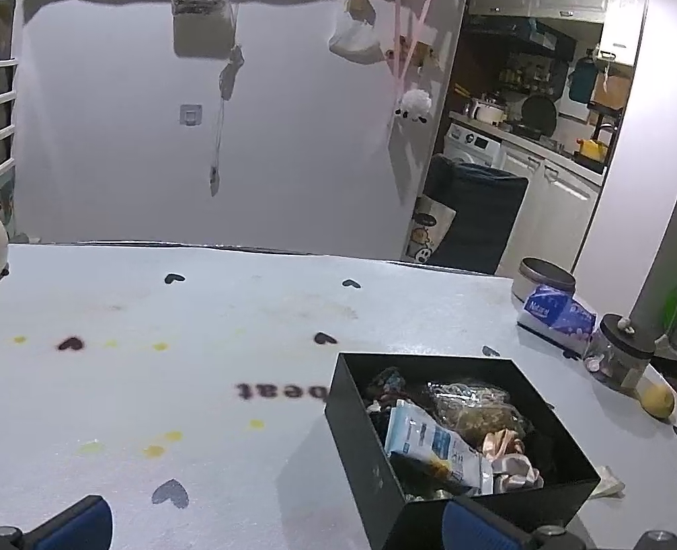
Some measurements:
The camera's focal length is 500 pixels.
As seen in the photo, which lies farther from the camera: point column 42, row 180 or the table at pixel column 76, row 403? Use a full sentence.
When point column 42, row 180 and the table at pixel column 76, row 403 are compared by camera distance, the farther is point column 42, row 180.
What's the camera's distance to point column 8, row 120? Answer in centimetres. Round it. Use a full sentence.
The estimated depth of point column 8, row 120 from the camera is 104 centimeters.
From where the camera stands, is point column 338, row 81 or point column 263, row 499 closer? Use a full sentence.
Of point column 338, row 81 and point column 263, row 499, the lower depth value goes to point column 263, row 499.
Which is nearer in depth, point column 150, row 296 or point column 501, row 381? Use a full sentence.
Comparing point column 150, row 296 with point column 501, row 381, the nearer to the camera is point column 501, row 381.
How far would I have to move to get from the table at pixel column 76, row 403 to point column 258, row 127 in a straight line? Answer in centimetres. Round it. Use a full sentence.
In the real scene, the table at pixel column 76, row 403 and point column 258, row 127 are separated by 102 centimeters, point to point.
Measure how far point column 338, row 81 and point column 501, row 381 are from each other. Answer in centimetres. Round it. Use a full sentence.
The vector from point column 338, row 81 to point column 501, row 381 has a length of 101 centimeters.
